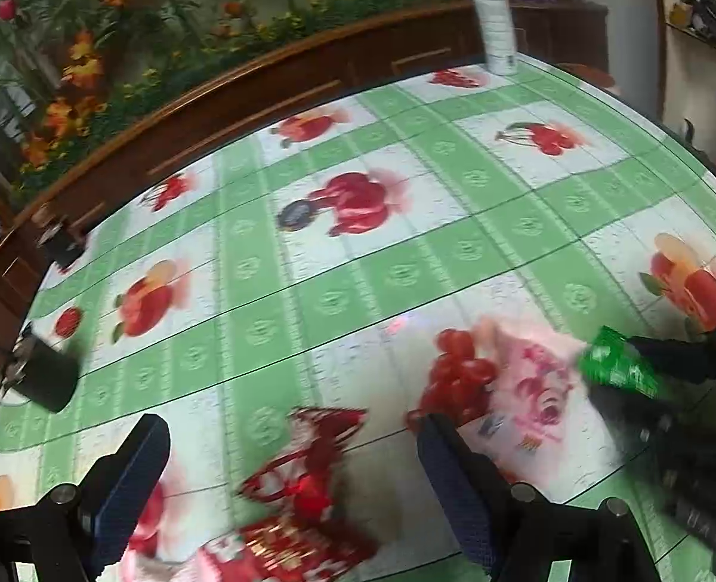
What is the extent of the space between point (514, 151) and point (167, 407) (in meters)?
0.352

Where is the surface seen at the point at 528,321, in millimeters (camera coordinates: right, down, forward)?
(100, 16, 197)

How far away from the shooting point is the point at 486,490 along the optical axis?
73mm

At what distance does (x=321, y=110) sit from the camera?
17.52 inches

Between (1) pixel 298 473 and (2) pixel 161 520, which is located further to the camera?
(2) pixel 161 520

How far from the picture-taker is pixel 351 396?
19.5cm

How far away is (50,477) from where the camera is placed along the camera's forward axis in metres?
0.193

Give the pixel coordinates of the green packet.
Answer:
(620, 368)

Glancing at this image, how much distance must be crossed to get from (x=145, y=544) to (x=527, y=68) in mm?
655

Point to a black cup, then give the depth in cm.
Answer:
(42,368), 21.9 cm

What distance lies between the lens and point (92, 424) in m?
0.220

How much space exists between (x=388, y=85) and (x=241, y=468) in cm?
48.7

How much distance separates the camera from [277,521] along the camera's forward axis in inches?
5.39

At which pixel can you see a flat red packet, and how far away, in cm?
[292, 571], 12.8 cm

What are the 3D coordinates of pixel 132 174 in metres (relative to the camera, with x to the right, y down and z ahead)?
(-0.696, -0.389, 0.971)

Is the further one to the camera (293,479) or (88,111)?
(88,111)

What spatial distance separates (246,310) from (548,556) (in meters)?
0.240

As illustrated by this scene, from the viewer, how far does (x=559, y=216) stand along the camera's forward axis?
24.1cm

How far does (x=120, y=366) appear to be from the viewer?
252mm

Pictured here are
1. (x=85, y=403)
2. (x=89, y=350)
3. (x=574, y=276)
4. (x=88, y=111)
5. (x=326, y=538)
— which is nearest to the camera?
(x=326, y=538)
